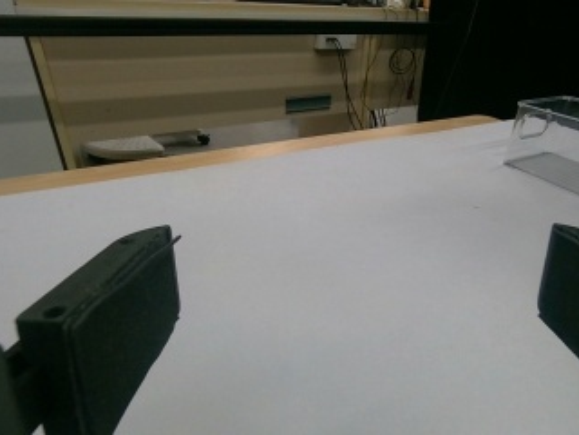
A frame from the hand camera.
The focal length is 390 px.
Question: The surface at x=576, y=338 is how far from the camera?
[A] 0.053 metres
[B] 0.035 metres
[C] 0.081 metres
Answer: [C] 0.081 metres

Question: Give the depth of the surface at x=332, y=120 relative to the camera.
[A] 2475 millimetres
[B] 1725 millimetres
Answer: [B] 1725 millimetres

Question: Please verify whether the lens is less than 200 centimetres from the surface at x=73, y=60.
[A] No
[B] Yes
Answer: [B] Yes

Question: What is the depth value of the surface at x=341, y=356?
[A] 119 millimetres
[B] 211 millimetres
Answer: [B] 211 millimetres

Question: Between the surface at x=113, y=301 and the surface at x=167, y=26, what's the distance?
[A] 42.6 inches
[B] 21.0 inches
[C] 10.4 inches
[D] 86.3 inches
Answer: [A] 42.6 inches

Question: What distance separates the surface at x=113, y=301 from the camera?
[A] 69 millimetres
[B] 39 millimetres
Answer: [A] 69 millimetres

